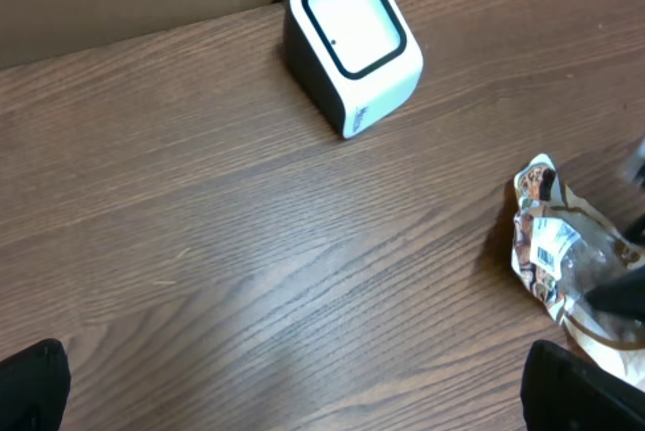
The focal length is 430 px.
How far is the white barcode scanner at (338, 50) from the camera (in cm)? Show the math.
True size ≈ 10.6 cm
Edges: (294, 75), (401, 16)
Size in pixels = sqrt((401 - 294)^2 + (75 - 16)^2) = 122 px
Distance = focal length * true size / size in pixels = 430 * 10.6 / 122 = 37.4 cm
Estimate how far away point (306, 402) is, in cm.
34.0
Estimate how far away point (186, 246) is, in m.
0.37
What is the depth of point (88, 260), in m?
0.35
